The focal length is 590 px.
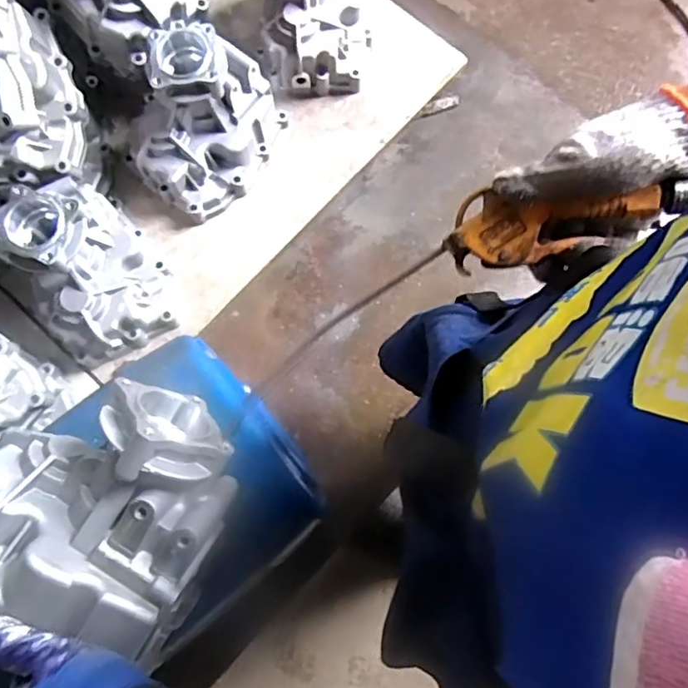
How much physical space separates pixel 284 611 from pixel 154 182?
857 millimetres

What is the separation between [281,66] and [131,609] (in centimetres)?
79.5

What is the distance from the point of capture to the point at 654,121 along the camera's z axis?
1.160ft

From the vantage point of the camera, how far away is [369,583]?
121.9 cm

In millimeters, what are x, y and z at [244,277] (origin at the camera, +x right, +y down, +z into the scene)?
(-156, -104, 927)

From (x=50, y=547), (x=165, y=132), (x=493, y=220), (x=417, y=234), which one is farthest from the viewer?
(x=417, y=234)

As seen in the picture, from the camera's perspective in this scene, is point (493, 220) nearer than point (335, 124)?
Yes

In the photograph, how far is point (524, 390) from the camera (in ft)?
0.850

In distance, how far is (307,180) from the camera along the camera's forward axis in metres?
0.958

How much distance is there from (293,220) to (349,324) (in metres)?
0.194

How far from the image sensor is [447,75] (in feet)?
3.240

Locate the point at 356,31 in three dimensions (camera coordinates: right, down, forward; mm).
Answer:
(20, -501, 949)

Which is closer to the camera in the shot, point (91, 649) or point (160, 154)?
point (91, 649)

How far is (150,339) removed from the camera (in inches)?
34.60

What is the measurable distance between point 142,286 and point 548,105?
0.716 metres

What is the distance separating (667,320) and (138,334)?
76.6 cm

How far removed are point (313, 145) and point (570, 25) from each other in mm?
951

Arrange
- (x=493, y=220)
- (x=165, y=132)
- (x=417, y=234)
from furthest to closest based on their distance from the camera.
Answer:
(x=417, y=234), (x=165, y=132), (x=493, y=220)

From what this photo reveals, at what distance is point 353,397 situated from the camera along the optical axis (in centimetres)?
88.6

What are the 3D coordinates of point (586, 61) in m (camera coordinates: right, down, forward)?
(0.609, -0.709, 1.493)

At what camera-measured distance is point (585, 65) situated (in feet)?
4.899

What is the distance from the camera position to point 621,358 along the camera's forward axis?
208mm
